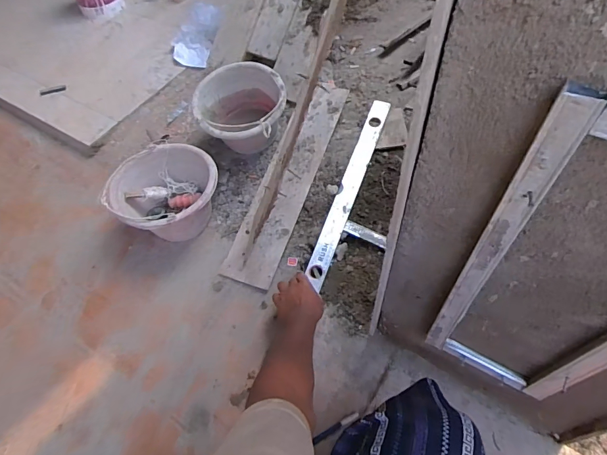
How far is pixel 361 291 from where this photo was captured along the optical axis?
3.010 ft

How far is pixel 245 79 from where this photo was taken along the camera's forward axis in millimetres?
1112

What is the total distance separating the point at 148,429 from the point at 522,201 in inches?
32.06

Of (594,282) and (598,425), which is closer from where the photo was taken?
(594,282)

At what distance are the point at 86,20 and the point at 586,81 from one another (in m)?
1.814

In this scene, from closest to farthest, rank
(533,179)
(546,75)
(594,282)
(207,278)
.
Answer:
(546,75) < (533,179) < (594,282) < (207,278)

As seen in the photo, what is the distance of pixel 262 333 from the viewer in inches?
35.27

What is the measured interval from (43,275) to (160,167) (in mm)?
410

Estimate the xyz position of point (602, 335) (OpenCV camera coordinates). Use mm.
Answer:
(358, 129, 473)

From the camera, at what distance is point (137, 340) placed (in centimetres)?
92.1

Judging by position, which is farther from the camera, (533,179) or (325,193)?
(325,193)

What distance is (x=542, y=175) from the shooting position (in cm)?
34.8

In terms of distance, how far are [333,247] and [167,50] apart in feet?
3.241

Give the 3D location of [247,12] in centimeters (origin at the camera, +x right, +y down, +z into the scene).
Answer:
(-16.9, -65.0, 118.9)

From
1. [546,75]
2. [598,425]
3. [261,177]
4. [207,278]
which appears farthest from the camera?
[261,177]

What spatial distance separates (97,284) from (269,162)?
0.549 m

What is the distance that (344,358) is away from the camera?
0.852 meters

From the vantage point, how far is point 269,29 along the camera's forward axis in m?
1.182

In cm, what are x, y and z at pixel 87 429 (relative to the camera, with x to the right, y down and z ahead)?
(-44.8, 41.7, 81.5)

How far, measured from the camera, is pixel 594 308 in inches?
17.78

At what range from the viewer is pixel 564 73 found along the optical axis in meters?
0.291

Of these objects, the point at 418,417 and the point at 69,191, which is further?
the point at 69,191

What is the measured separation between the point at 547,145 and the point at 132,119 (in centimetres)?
121.9
